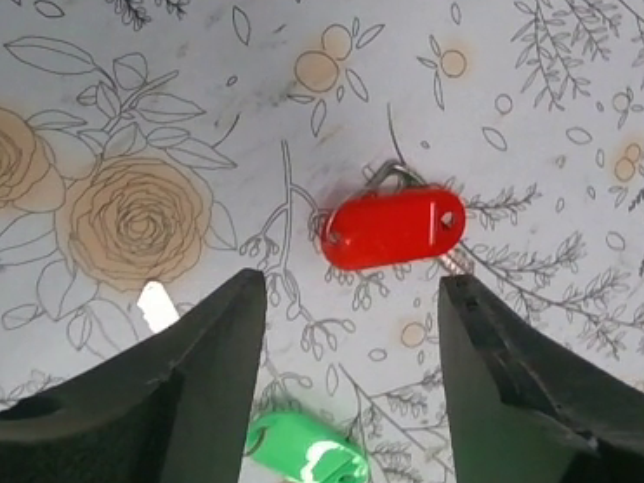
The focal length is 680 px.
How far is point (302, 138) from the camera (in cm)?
19.4
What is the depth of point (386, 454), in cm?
23.7
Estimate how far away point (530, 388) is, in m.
0.084
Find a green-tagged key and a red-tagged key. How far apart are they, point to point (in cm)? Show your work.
Green-tagged key: pixel (306, 454), depth ≈ 21.8 cm
Red-tagged key: pixel (391, 228), depth ≈ 20.3 cm
Gap in the image plane ≈ 7.9 cm
Depth gap = 21.8 − 20.3 = 1.5 cm
Straight-line distance = √(gap in the image plane² + depth gap²) = √(7.9² + 1.5²) = 8.0 cm
